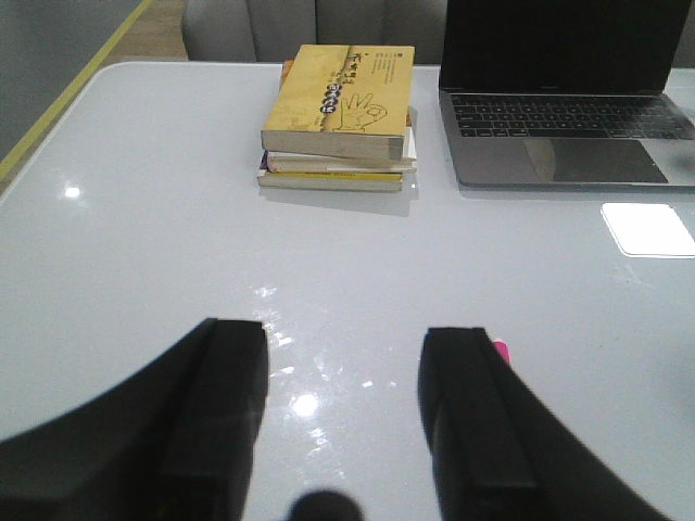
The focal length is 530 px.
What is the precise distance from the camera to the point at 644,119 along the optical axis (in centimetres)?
66.3

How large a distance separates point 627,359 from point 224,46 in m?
0.812

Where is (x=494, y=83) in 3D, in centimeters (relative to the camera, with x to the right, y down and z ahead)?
(19.5, -20.4, 71.3)

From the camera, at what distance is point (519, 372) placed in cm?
40.3

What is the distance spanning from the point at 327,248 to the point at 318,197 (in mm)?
79

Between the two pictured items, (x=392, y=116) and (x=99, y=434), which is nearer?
(x=99, y=434)

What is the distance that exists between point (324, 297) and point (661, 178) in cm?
39.2

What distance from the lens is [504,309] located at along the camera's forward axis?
448mm

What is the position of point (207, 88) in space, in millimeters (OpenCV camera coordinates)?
(-192, -202, 730)

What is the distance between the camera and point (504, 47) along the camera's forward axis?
27.06 inches

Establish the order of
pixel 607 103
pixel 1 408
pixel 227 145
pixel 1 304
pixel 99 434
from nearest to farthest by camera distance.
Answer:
pixel 99 434 < pixel 1 408 < pixel 1 304 < pixel 227 145 < pixel 607 103

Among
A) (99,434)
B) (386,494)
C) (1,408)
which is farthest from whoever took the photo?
(1,408)

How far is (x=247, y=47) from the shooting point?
993mm

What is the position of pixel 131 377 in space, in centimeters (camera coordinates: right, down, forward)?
(-3.5, 2.3, 8.8)

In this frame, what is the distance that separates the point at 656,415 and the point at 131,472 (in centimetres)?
40.6

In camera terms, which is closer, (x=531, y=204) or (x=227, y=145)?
(x=531, y=204)

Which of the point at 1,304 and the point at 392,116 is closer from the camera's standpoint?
the point at 1,304

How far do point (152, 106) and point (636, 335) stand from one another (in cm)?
60.2

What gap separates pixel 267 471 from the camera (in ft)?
1.135

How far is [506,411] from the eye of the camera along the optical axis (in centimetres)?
8.7

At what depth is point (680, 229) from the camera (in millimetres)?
526

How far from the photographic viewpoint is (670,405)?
38.5 cm
